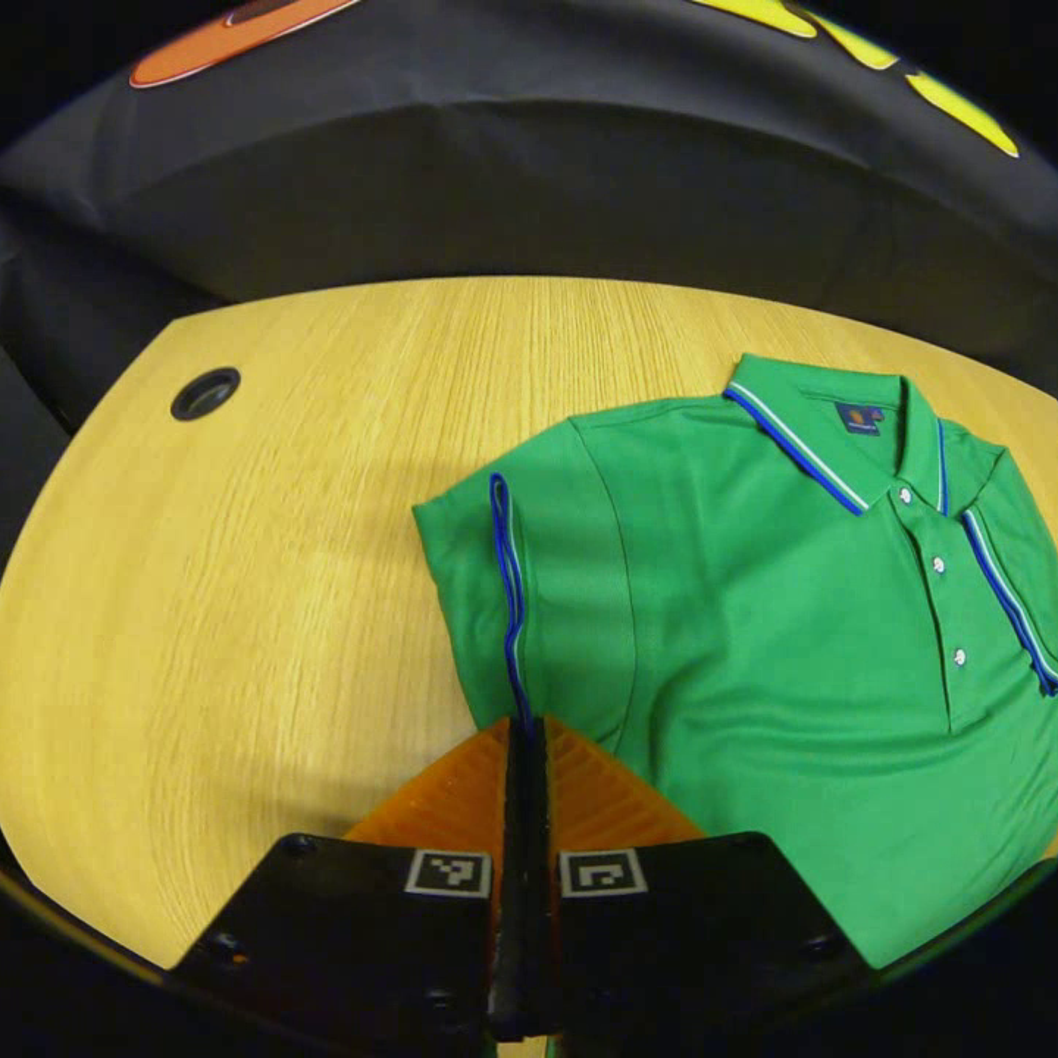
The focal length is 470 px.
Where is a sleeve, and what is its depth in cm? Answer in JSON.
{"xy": [569, 656], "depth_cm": 16.0}
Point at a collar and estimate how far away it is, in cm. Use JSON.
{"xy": [783, 391], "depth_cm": 22.8}
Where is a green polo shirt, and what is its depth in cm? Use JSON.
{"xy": [751, 578], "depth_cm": 17.4}
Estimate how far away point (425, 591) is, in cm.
17.4
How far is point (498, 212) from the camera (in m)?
0.251
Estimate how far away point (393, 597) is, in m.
0.172
